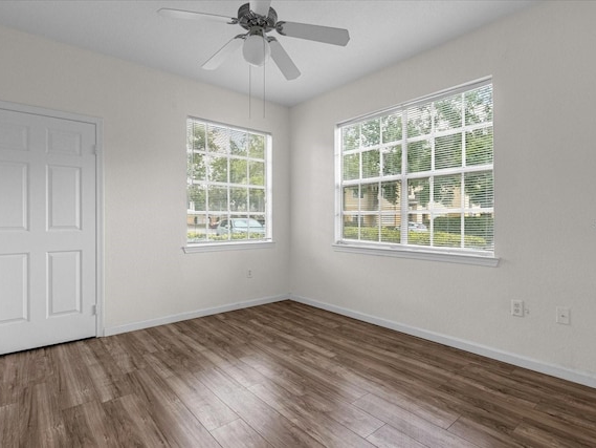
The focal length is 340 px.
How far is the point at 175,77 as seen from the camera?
3.78 metres

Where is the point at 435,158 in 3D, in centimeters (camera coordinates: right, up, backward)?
(132, 63, -326)

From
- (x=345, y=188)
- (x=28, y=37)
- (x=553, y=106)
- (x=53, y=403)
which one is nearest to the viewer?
(x=53, y=403)

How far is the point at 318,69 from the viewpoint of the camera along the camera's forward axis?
3.66 m

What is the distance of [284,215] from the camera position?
4816 mm

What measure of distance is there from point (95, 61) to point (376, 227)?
334 centimetres

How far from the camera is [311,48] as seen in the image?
321 cm

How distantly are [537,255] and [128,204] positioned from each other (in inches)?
147

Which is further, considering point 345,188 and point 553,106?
point 345,188

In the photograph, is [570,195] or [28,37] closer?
[570,195]

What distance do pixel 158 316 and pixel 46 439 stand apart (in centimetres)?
194

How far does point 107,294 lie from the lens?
338 cm

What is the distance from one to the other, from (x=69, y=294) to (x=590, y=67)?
15.1 ft

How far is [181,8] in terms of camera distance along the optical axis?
8.54 ft

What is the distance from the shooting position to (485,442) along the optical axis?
1.76 meters

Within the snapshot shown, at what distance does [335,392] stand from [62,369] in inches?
82.5

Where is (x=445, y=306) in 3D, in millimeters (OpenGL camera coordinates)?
(1375, -771, -3153)

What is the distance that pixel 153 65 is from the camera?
356 centimetres

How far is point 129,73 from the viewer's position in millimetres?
3484

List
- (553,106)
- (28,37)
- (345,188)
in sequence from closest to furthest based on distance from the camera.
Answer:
(553,106) < (28,37) < (345,188)

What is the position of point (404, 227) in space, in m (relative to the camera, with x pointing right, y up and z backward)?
(1.12, -0.03, -3.55)

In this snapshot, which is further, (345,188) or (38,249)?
(345,188)

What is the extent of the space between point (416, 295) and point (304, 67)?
263 centimetres
